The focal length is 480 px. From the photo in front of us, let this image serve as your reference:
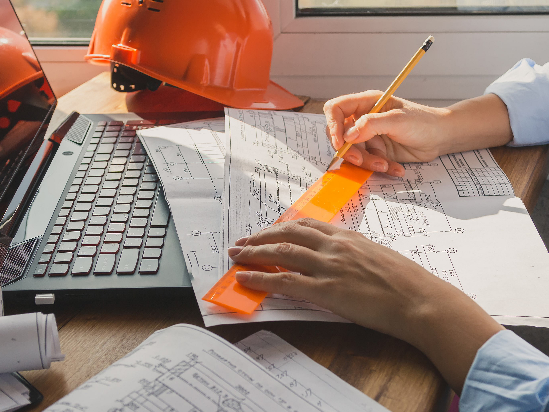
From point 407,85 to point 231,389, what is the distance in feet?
2.97

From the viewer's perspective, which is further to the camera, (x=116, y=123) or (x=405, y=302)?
(x=116, y=123)

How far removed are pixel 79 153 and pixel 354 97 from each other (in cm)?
41

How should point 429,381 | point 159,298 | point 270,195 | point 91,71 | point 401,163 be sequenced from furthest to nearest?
point 91,71, point 401,163, point 270,195, point 159,298, point 429,381

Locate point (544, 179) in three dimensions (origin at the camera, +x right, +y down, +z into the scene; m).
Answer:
(0.41, -0.04, 0.75)

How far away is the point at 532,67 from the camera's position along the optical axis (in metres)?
0.79

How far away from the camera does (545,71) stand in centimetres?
77

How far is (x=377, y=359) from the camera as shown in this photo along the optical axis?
0.40 metres

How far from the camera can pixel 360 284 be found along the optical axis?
427 mm

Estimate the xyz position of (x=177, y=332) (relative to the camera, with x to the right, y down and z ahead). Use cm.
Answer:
(-8, 10, 38)

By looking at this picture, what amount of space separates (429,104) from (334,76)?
223 millimetres

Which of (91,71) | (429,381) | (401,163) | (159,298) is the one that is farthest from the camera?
(91,71)

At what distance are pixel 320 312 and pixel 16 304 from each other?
29cm

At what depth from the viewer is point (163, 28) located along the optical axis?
78 centimetres

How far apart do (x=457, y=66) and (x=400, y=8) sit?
0.57ft

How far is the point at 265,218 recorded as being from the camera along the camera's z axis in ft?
1.78

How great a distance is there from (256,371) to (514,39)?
94cm

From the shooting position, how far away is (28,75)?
0.72 meters

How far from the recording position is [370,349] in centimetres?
41

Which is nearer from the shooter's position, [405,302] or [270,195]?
[405,302]

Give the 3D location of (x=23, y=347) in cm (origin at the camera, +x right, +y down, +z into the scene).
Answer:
(-19, 11, 36)

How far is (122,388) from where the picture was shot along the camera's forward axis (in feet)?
1.07

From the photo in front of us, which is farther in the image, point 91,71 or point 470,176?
point 91,71
